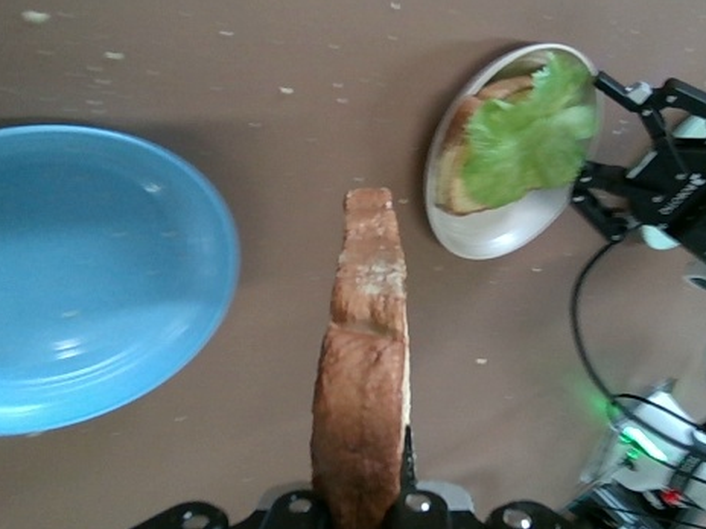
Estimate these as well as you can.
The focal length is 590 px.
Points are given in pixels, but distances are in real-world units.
the spot at pixel <470, 394> / the spot at pixel <399, 526> distance: 617 millimeters
farther object (the spot at pixel <410, 306> | the spot at pixel <47, 475>): The spot at pixel <410, 306>
the spot at pixel <399, 526> depth estimate: 109 millimeters
sensor-to-spot at pixel <626, 418> distance: 1065 millimeters
